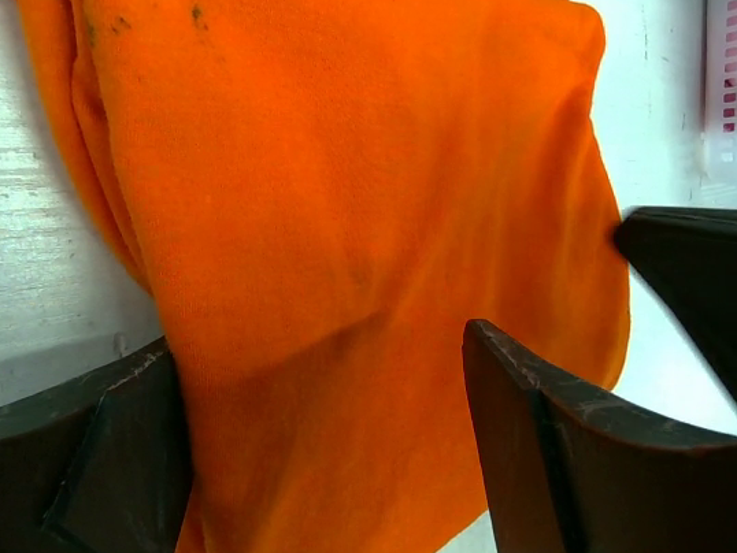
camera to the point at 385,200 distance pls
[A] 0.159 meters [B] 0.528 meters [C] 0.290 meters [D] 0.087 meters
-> [A] 0.159 meters
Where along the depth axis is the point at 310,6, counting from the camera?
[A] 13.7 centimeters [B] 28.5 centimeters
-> [A] 13.7 centimeters
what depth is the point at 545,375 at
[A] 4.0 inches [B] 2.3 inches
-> [A] 4.0 inches
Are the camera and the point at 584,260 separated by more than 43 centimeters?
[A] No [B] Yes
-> [A] No
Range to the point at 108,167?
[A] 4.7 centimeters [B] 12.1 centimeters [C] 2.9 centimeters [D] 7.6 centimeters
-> [B] 12.1 centimeters
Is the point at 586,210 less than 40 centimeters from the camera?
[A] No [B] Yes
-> [B] Yes
